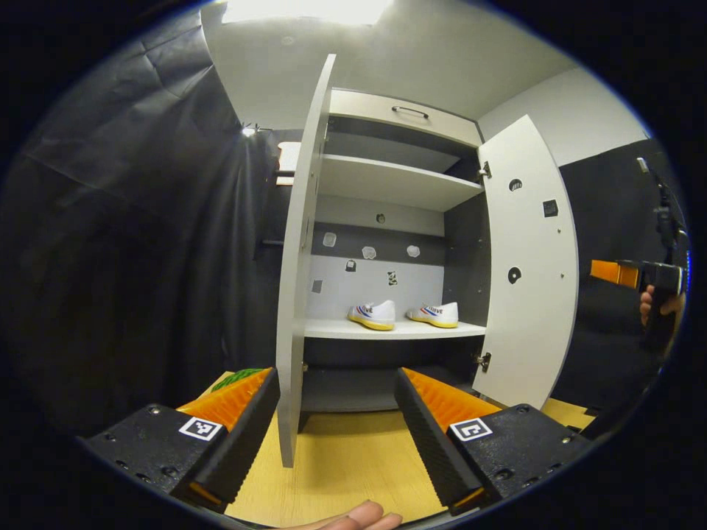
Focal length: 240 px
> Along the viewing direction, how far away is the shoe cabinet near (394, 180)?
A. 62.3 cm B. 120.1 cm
A
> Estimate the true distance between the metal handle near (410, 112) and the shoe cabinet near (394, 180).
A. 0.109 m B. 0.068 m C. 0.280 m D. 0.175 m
C
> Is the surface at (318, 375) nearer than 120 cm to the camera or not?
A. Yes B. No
A
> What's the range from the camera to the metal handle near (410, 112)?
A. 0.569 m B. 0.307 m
A
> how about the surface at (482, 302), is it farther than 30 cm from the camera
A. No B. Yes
B
